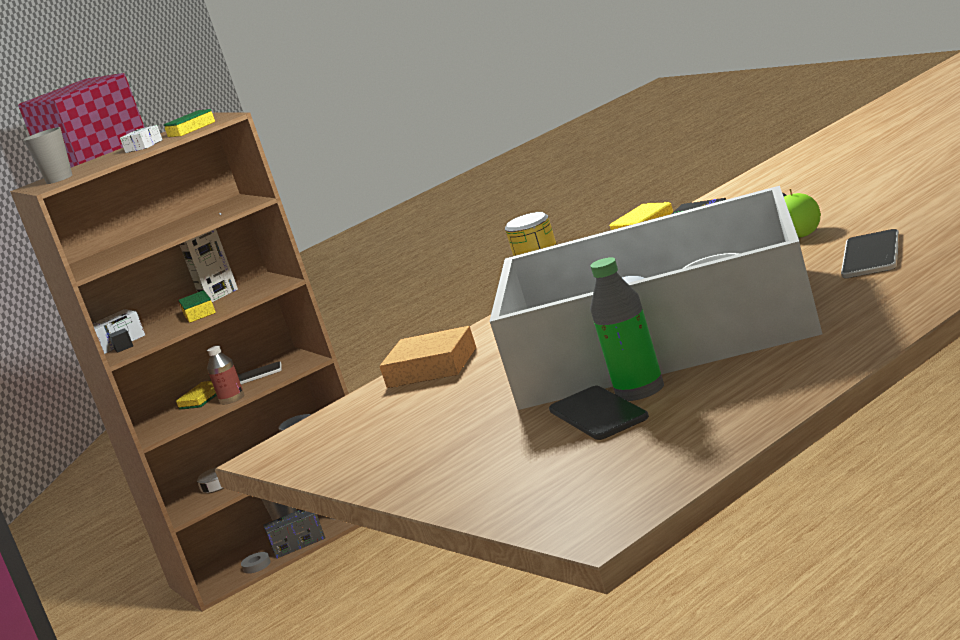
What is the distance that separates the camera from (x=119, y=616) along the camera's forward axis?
3.997 metres

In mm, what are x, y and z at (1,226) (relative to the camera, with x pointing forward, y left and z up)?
(5176, 1548, 302)

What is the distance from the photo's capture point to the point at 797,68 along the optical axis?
765.8cm

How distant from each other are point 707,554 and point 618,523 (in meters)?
1.843

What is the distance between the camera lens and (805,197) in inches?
88.86

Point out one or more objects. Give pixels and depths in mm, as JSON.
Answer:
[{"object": "box", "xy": [428, 357], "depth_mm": 2167}, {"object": "bottle", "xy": [623, 334], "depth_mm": 1863}]

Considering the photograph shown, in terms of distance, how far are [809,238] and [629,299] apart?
0.508 m

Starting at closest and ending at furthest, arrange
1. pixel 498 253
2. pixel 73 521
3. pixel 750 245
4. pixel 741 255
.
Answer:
pixel 741 255 → pixel 750 245 → pixel 73 521 → pixel 498 253

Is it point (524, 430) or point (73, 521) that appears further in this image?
point (73, 521)

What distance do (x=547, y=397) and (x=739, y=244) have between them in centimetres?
37.1

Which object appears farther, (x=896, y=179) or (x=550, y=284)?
(x=896, y=179)

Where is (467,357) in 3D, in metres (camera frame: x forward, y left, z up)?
(2.210, 0.017, -0.052)

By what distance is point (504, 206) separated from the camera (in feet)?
22.377

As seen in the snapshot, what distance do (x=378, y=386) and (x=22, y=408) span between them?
3152 millimetres

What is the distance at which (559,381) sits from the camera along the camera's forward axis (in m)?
1.957

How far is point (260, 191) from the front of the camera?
391.9 centimetres

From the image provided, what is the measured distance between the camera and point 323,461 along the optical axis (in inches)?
79.11

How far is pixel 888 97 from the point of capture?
2.888 meters
